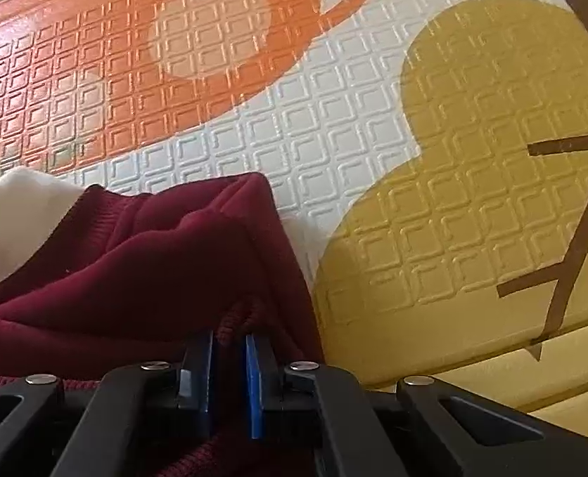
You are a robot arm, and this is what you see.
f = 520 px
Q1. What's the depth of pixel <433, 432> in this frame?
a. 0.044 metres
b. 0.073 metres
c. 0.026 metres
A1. b

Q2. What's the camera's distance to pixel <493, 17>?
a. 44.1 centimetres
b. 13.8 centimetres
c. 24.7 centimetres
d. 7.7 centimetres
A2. c

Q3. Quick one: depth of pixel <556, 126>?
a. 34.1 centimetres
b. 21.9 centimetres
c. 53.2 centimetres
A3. b

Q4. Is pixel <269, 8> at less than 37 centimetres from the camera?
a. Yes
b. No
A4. a

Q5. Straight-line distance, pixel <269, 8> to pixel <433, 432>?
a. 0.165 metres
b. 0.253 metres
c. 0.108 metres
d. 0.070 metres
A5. b

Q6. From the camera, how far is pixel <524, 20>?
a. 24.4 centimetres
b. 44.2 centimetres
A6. a

